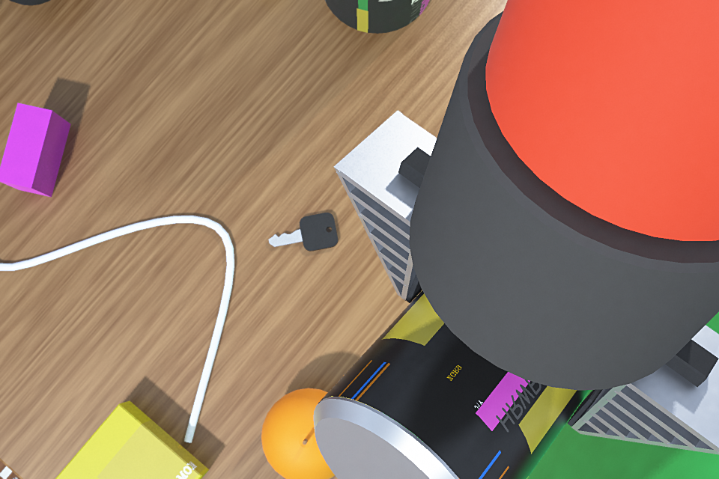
Can you tell how far the key at (311, 233) is from the camera, in centimetres? Answer in JSON. -> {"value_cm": 61.1}
Can you tell how far the block at (34, 150) is from the camera, in centimetres? Answer in JSON. -> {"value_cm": 58.4}
Can you tell how far point (378, 319) is from the camera, in centimetres? Answer in JSON. -> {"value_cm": 60.9}
